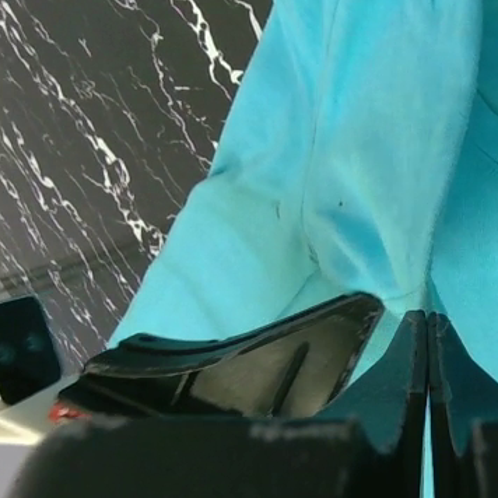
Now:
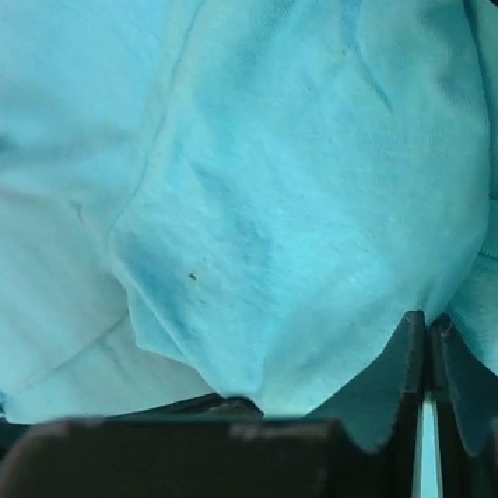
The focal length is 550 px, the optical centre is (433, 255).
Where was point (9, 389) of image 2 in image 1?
hidden
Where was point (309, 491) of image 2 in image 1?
on the gripper
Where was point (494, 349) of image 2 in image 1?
out of view
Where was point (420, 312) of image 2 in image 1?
on the gripper
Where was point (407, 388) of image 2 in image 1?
on the gripper
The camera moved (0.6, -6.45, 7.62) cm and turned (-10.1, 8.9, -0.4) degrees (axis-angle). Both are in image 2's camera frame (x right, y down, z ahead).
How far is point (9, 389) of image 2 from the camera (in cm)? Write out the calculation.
Same point in image 1: hidden, so can't triangulate
Estimated depth ≈ 44.0 cm
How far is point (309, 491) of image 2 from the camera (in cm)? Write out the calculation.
Same point in image 1: it moves with the camera, so can't triangulate
Estimated depth ≈ 3.2 cm
